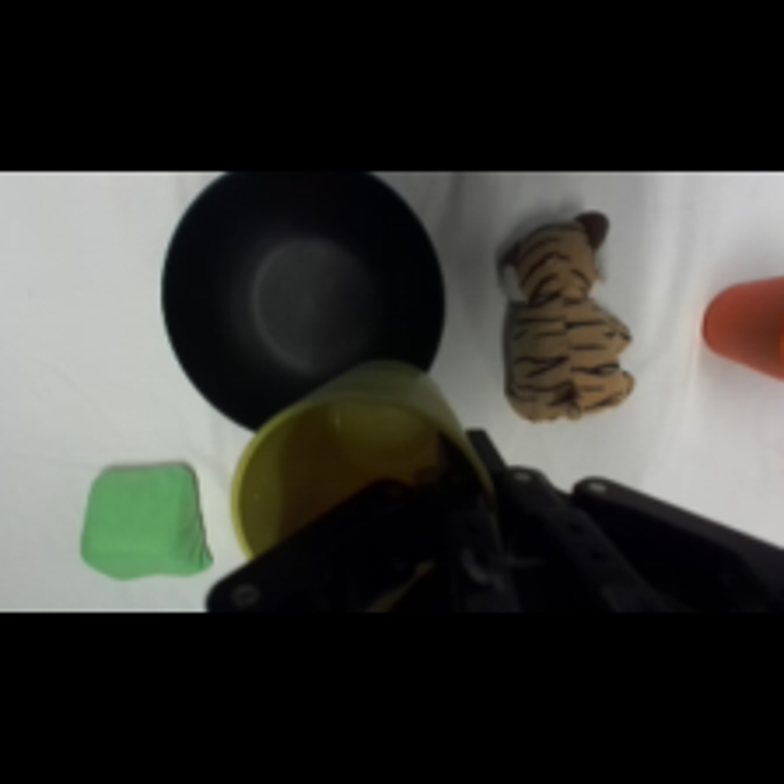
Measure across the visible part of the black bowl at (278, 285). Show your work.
True size ≈ 16.5 cm
Edges: (170, 327), (425, 238)
Apparent size = √((425 - 170)² + (327 - 238)²) = 270 px
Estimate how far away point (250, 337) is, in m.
0.32
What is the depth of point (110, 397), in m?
0.34
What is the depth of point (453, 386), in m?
0.34
